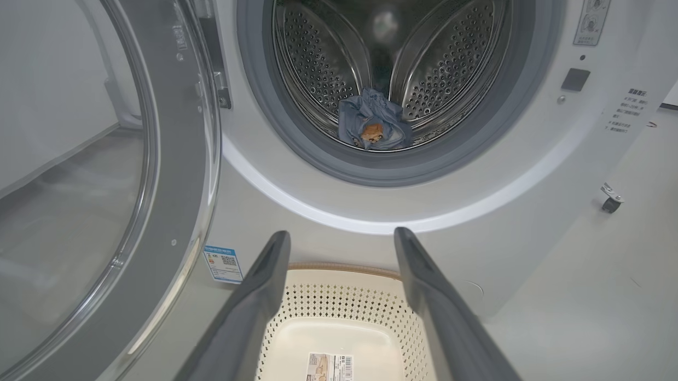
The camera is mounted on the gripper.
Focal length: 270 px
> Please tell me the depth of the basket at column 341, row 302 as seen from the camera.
I'd estimate 47.3 centimeters.
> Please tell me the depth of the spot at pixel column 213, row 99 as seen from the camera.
I'd estimate 27.9 centimeters.
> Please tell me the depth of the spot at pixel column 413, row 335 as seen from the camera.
I'd estimate 41.9 centimeters.
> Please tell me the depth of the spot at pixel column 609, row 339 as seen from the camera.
I'd estimate 51.1 centimeters.
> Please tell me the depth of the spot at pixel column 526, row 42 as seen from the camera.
I'd estimate 25.3 centimeters.
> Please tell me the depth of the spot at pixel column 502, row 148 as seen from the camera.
I'd estimate 31.8 centimeters.
